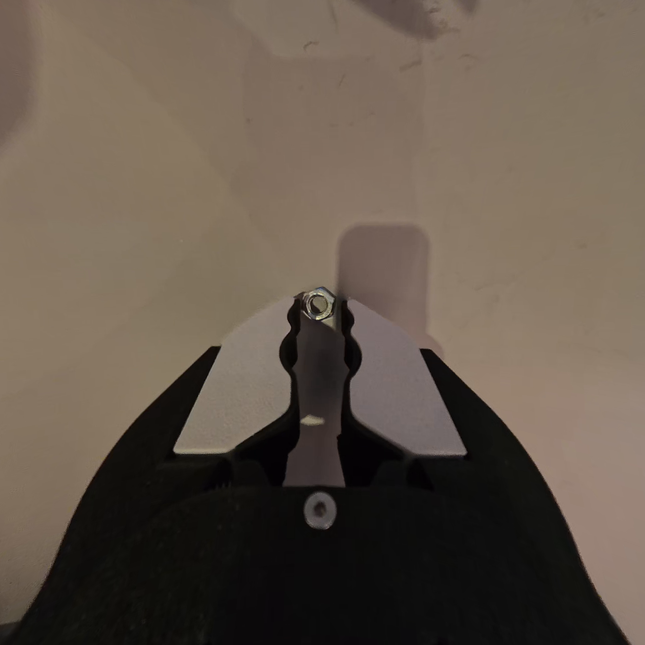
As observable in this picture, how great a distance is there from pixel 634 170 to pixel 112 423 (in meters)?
0.314

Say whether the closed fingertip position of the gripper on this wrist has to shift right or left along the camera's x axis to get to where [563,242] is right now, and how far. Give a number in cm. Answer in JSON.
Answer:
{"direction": "right", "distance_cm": 12.7}

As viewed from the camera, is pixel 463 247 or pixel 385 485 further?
pixel 463 247

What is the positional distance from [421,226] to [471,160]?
0.043m

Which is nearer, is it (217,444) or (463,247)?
(217,444)

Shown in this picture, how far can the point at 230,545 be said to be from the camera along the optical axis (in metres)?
0.044

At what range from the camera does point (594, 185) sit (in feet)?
0.461

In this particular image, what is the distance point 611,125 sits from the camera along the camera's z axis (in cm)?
13.9

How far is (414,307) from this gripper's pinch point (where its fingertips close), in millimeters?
51

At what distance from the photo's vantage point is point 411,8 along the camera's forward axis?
14.4 centimetres

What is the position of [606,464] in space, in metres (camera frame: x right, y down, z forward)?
(0.150, 0.075, 0.143)

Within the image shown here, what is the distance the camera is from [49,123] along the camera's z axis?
15.5cm

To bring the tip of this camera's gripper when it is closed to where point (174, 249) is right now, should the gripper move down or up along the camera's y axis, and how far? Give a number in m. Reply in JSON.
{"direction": "up", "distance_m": 0.032}

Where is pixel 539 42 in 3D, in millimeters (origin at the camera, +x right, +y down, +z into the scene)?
(113, -146, 140)

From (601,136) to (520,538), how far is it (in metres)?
0.195

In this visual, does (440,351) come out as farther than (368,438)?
Yes

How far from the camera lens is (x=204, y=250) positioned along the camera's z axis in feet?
0.499

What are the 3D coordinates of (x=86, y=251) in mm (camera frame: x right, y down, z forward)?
(-136, -41, 156)

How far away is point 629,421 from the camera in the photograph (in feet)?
0.465

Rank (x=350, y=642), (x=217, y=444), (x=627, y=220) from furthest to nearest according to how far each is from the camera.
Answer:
(x=627, y=220) > (x=217, y=444) > (x=350, y=642)

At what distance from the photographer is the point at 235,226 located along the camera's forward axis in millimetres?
151

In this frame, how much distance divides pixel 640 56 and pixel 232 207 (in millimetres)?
224

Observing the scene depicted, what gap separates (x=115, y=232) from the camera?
15.5 cm

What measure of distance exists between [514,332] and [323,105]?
0.160m

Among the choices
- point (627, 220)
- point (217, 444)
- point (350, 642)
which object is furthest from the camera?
point (627, 220)

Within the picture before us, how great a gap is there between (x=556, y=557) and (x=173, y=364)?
166 millimetres

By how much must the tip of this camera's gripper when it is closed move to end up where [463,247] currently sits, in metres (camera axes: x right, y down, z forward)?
(0.076, -0.030, 0.002)
